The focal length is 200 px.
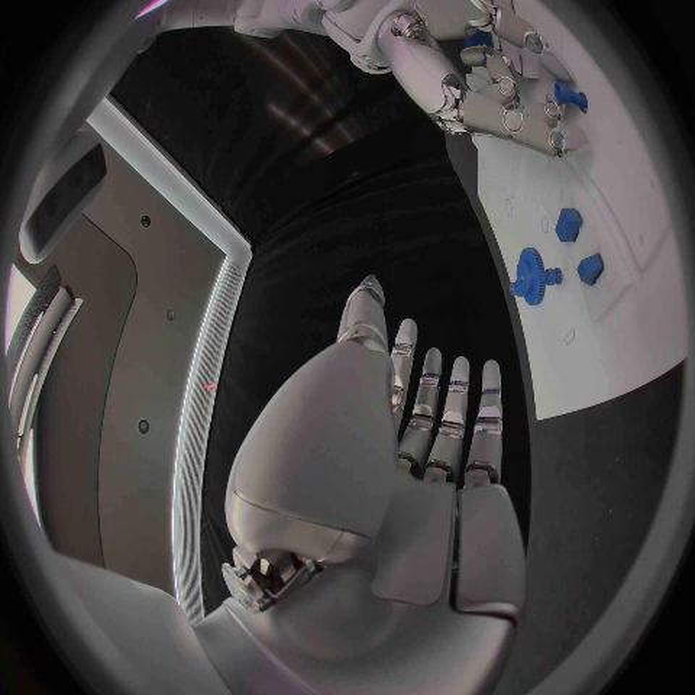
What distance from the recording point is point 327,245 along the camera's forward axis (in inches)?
42.65

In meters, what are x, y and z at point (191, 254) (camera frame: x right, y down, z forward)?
(-1.190, -0.579, 1.150)

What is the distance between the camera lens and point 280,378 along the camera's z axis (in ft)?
3.270

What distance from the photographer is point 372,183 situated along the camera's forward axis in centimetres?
104.3

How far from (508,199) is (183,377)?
178.9 centimetres

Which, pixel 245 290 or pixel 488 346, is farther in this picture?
pixel 245 290

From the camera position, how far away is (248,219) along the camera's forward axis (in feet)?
4.684

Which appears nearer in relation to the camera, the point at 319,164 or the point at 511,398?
the point at 511,398

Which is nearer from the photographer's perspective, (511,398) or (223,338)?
(511,398)

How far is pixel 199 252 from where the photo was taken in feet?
3.952

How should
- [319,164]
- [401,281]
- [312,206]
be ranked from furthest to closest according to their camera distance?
[312,206] > [319,164] > [401,281]

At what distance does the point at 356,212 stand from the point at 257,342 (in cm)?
89.8

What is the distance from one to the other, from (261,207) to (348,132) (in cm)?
85.6

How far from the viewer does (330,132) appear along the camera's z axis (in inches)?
32.53

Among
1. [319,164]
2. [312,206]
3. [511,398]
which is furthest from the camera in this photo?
[312,206]

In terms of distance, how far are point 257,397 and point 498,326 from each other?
3.925ft

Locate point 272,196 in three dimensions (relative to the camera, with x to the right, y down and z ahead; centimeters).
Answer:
(-56.2, -90.5, 122.6)

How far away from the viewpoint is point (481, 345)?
570 mm

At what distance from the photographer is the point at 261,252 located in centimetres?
154.9

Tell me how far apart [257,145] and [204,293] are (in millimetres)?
959

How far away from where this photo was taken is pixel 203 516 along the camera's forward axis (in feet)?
3.591

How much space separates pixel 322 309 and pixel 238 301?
1.016 meters

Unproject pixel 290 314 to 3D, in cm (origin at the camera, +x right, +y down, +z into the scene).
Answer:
(-33.7, -15.9, 109.1)
